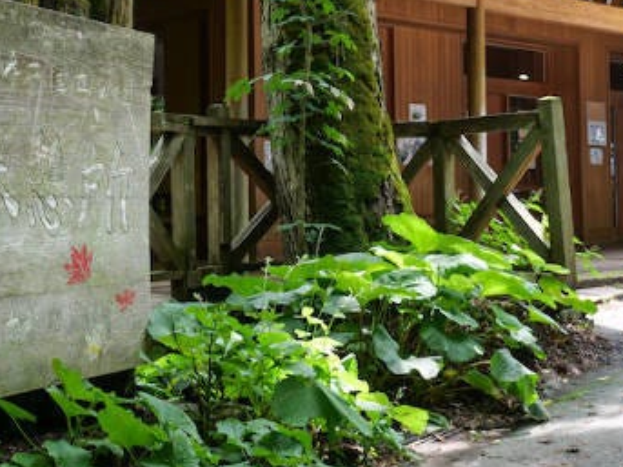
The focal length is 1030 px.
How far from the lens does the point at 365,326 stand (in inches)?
212

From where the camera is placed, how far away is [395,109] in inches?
483

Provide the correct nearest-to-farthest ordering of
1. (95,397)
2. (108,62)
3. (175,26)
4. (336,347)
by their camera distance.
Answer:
(95,397) → (108,62) → (336,347) → (175,26)

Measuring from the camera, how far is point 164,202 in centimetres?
987

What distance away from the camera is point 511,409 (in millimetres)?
5407

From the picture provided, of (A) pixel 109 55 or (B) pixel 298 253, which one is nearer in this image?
(A) pixel 109 55

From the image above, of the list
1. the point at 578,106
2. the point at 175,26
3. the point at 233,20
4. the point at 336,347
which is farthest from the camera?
the point at 578,106

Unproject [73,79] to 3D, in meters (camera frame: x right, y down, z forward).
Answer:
(-0.86, -0.56, 3.64)

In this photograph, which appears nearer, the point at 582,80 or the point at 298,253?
the point at 298,253

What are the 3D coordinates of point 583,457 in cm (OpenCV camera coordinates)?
(115, 94, 459)

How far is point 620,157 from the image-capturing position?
1630cm

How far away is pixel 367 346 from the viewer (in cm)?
512

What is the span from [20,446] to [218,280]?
4.13ft

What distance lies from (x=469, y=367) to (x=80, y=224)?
2.65m

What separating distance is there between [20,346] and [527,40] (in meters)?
12.3

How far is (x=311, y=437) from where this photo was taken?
3.84 meters

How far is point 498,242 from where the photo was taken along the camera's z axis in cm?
768

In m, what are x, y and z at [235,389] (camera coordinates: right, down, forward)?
(-0.30, 0.60, 4.02)

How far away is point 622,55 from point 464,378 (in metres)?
12.2

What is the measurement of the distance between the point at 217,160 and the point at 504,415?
2.87m

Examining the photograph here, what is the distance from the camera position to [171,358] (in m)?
4.27

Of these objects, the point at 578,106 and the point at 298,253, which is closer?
the point at 298,253

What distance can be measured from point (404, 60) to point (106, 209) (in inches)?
356
